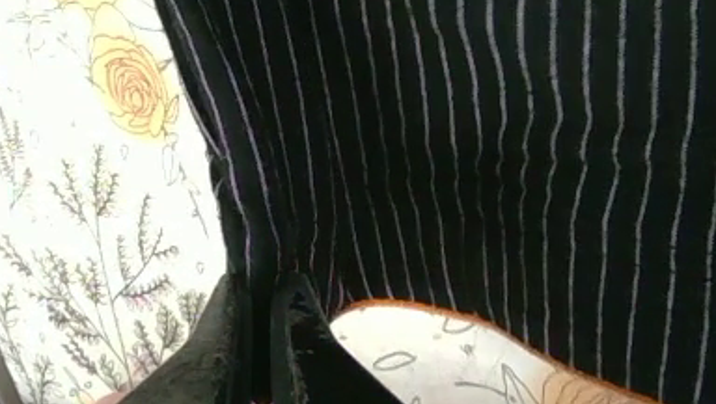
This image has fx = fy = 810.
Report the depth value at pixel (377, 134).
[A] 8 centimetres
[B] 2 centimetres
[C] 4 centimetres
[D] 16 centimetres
D
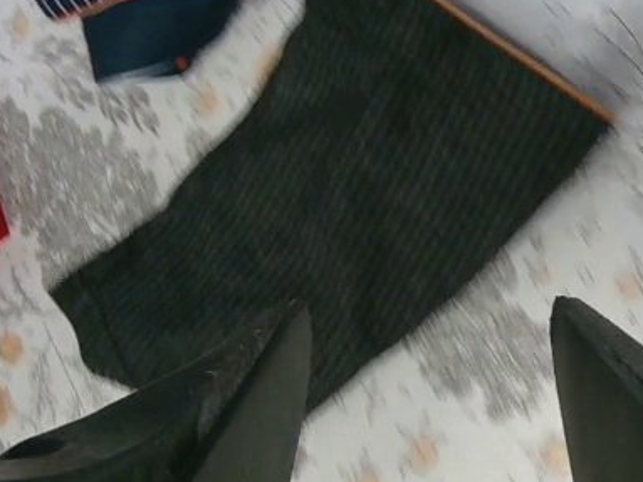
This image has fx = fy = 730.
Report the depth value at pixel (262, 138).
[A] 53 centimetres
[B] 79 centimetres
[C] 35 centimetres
C
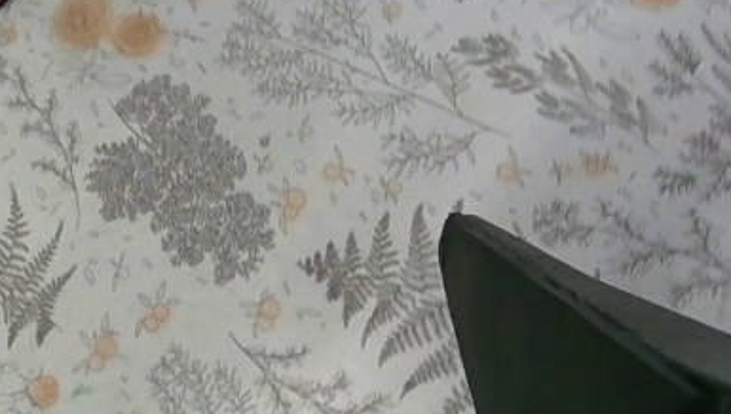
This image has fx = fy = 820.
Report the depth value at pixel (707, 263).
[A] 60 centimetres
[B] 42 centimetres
B
